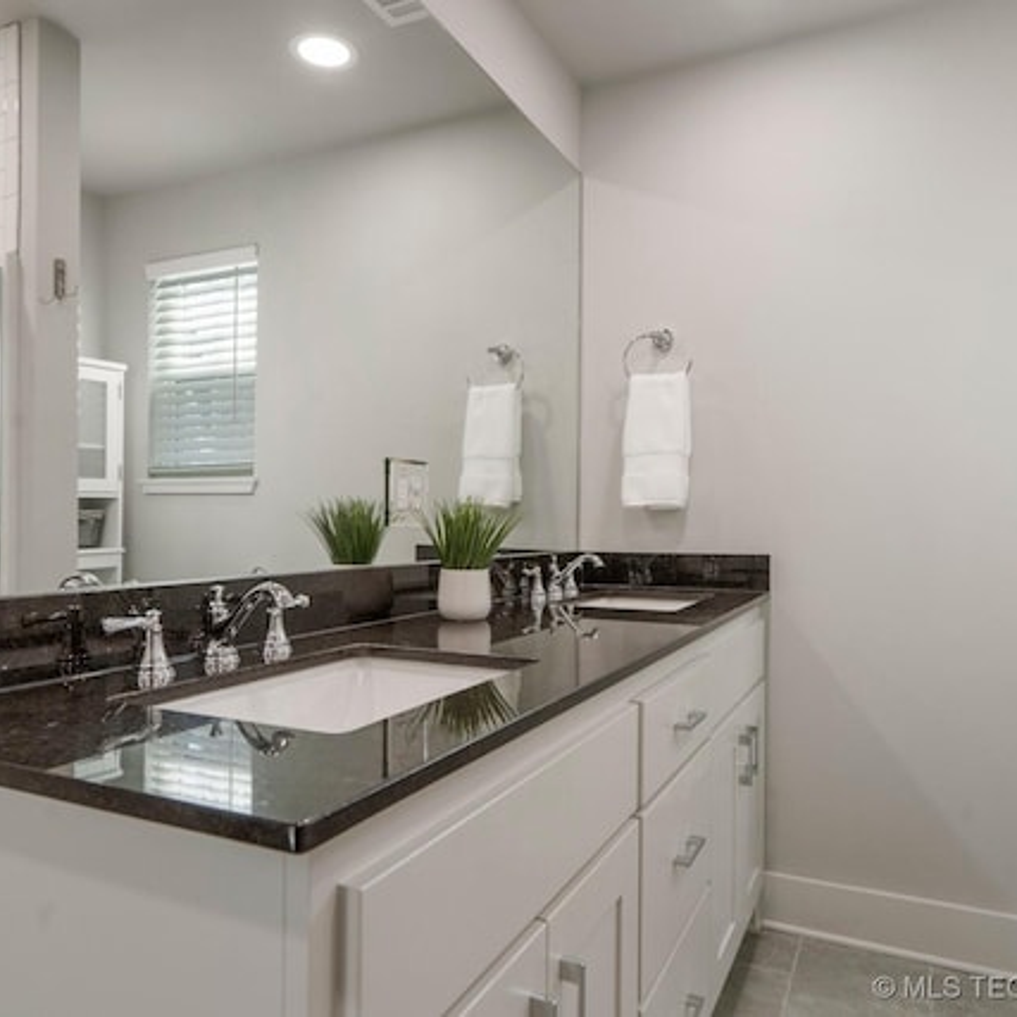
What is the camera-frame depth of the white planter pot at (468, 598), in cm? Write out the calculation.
Opposite edges: (437, 594), (491, 594)
Actual size across the line of sight ≈ 11.9 cm
Size in the image = 491 - 437 = 54 px
Focal length ≈ 810 px
Distance from the camera = focal length × actual size / size in the image = 810 × 11.9 / 54 = 178.5 cm
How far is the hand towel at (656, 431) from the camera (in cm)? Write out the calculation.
Opposite edges: (658, 372), (655, 510)
Actual size across the line of sight ≈ 39.8 cm
Size in the image = √((658 - 655)² + (510 - 372)²) = 138 px
Distance from the camera = focal length × actual size / size in the image = 810 × 39.8 / 138 = 233.6 cm
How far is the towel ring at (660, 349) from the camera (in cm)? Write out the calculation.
Opposite edges: (622, 363), (690, 363)
Actual size across the line of sight ≈ 20.5 cm
Size in the image = 690 - 622 = 68 px
Distance from the camera = focal length × actual size / size in the image = 810 × 20.5 / 68 = 244.2 cm
